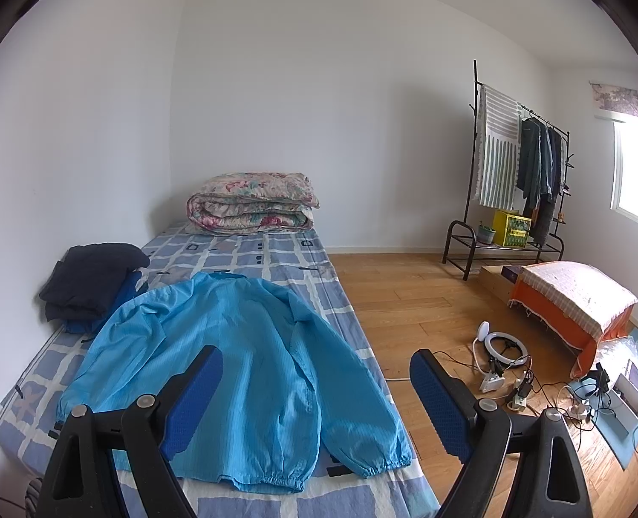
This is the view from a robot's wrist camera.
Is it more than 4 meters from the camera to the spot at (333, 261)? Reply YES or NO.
NO
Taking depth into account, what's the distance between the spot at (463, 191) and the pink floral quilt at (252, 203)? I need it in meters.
about 1.72 meters
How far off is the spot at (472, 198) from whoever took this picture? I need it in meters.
about 1.66 meters
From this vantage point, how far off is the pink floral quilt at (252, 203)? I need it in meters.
about 1.36 meters
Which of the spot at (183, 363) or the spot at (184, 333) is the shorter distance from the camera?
the spot at (183, 363)
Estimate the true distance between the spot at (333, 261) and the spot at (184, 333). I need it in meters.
about 1.40 meters
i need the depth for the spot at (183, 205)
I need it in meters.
about 1.71 meters
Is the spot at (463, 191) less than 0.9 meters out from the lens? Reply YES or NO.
NO
